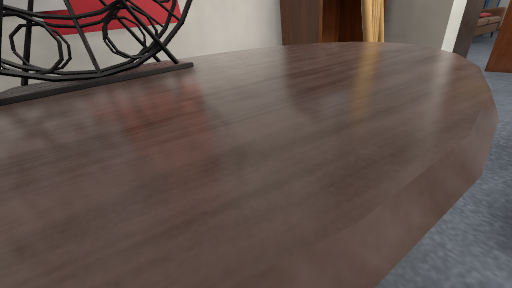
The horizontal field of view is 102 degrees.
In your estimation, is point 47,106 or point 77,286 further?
point 47,106

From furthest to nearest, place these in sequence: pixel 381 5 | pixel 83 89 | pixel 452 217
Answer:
pixel 381 5, pixel 452 217, pixel 83 89

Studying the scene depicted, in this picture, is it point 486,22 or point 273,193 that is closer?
point 273,193

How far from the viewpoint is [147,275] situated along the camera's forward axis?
2.45 inches

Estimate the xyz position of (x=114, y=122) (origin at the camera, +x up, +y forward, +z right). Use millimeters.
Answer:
(21, 203, -138)

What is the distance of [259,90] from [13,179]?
0.21 m

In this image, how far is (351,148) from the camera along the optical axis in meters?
0.11

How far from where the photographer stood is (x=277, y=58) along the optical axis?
48.4cm

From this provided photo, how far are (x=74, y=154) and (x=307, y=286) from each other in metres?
0.17

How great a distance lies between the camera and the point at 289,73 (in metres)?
0.31

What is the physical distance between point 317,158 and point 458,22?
1.51 meters

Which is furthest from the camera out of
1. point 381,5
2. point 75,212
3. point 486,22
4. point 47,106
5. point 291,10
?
point 486,22

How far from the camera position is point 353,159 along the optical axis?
10.0cm

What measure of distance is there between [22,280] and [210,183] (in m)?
0.07

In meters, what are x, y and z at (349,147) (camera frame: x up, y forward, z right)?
(-0.002, 0.110, 0.049)

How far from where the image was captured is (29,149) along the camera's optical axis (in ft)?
0.55

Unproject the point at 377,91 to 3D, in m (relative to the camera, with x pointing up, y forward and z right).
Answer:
(0.046, 0.184, 0.107)

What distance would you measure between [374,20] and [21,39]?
1.45m

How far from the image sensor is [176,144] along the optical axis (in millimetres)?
141

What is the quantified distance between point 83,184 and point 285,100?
0.16 meters

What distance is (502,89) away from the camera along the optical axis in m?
2.04

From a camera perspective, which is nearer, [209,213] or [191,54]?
[209,213]

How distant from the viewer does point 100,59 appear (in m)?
1.00
